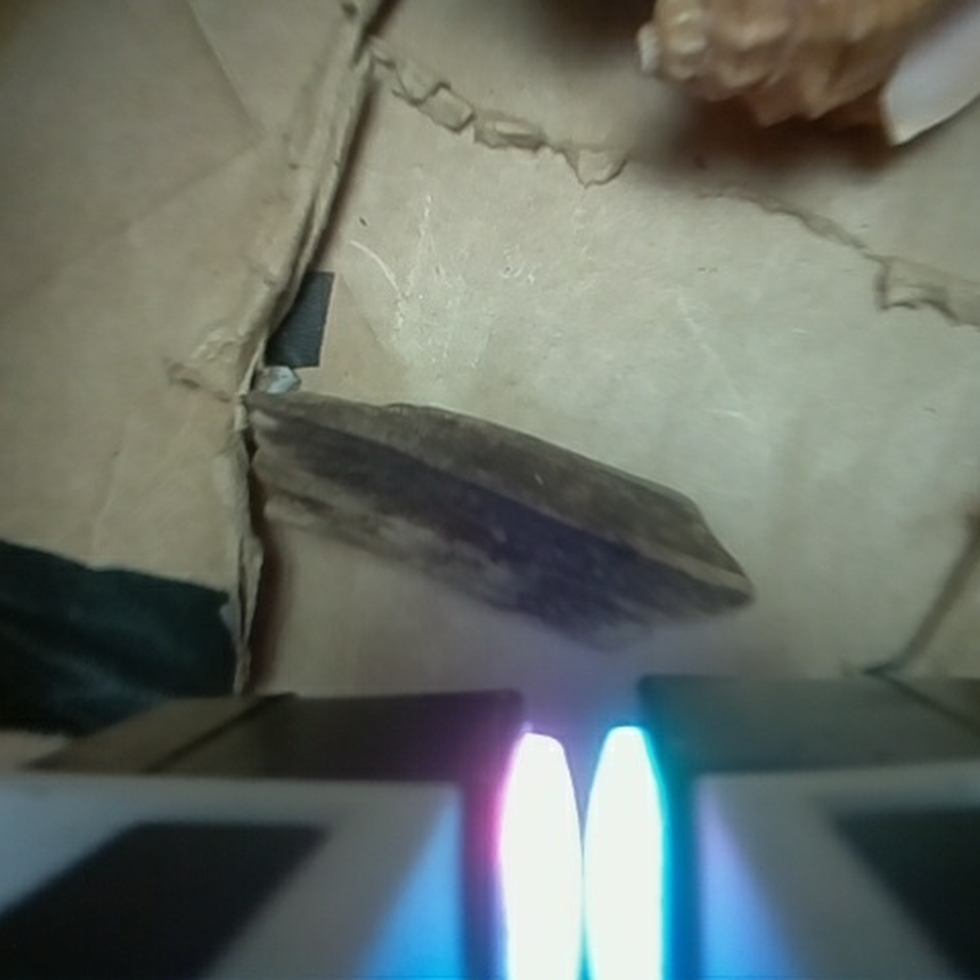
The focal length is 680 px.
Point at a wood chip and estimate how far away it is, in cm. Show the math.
Pixel: (491, 513)
Edge pixels: (254, 424), (737, 608)
Size in the image = sqrt((737 - 254)**2 + (608 - 424)**2) = 517 px
Physical size ~ 7.4 cm
Distance from the camera = focal length * physical size / size in the image = 680 * 7.4 / 517 = 9.7 cm
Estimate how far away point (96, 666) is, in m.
0.099
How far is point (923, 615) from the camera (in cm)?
9.7
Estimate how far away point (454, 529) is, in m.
0.096
